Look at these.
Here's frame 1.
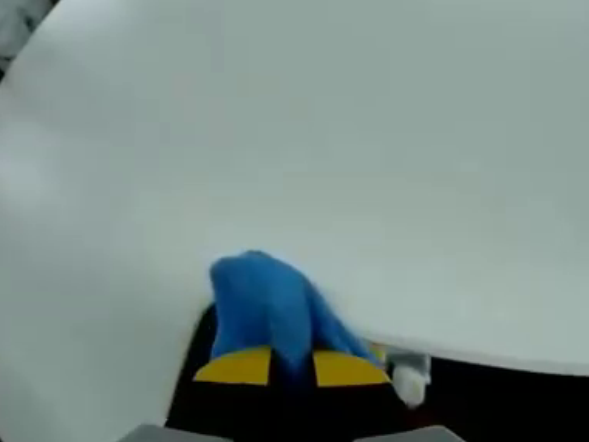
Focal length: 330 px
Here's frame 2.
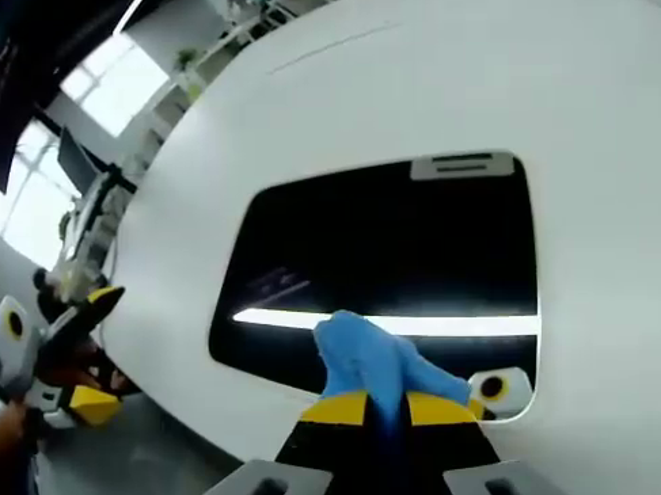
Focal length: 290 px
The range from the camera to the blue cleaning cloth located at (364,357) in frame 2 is 109 mm.
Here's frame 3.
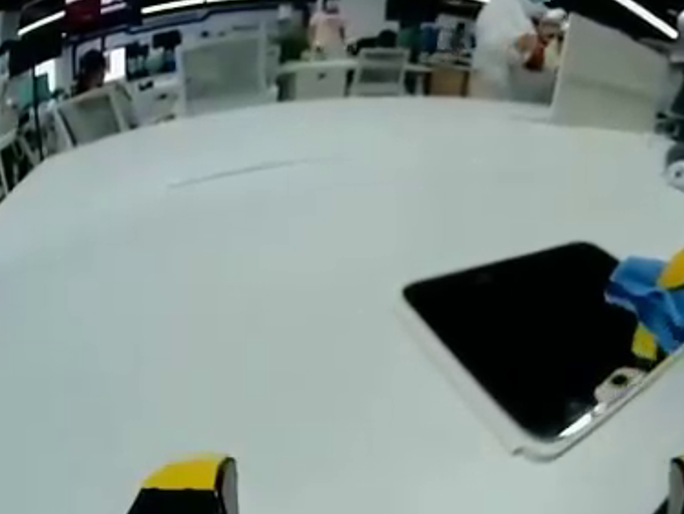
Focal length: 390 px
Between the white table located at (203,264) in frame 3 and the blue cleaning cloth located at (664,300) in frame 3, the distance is 411 mm.
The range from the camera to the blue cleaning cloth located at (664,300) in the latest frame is 242 mm.
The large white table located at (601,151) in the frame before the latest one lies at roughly 120 mm from the camera.
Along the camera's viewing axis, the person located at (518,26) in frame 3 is 1357 mm out.
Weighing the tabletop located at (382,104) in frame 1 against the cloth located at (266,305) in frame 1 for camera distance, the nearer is the cloth.
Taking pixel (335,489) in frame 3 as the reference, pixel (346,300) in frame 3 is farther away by 127 mm.
